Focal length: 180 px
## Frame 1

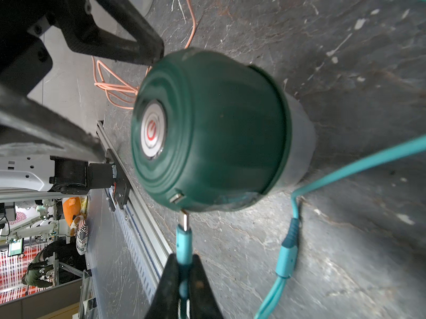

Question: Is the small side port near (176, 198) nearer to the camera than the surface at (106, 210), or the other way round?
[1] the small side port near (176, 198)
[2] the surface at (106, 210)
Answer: 1

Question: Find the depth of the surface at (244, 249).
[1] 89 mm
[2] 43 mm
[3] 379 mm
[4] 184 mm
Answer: 4

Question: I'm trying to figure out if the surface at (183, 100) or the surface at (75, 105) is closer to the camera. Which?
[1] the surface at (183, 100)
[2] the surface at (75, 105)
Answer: 1

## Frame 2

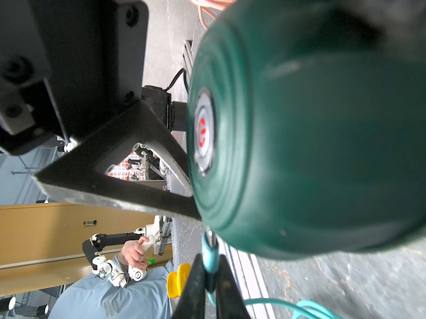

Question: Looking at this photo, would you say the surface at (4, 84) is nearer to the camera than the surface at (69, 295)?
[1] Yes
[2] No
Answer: 1

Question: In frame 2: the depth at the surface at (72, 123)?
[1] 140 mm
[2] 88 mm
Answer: 2

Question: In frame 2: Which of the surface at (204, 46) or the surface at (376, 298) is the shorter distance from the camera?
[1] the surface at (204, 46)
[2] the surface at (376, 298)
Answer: 1

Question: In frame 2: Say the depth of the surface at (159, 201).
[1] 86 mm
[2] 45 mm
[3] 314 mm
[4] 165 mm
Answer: 1

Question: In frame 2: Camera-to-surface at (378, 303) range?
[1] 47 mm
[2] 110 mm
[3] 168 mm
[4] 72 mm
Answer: 2

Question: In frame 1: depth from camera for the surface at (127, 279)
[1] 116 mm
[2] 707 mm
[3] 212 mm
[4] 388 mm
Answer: 4

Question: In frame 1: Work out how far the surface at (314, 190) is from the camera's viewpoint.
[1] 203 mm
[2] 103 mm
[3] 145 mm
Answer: 3

